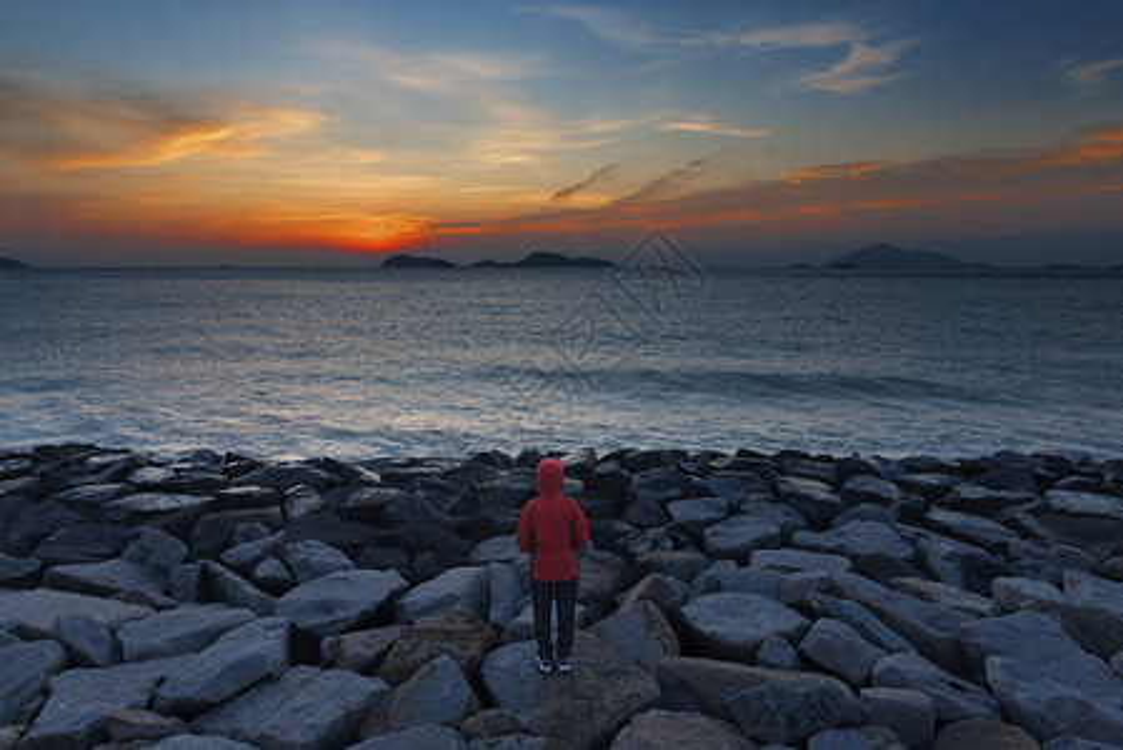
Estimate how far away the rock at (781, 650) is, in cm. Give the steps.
Edge pixels: (755, 660), (800, 660)
Actual size ≈ 32.3 cm
Size in the image = 800 - 755 = 45 px
Focal length ≈ 690 px
Depth = focal length × actual size / size in the image = 690 × 32.3 / 45 = 495.3 cm
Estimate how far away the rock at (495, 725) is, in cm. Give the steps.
Edge pixels: (460, 730), (519, 718)
Actual size ≈ 36.6 cm
Size in the image = √((519 - 460)² + (730 - 718)²) = 60 px
Depth = focal length × actual size / size in the image = 690 × 36.6 / 60 = 420.9 cm
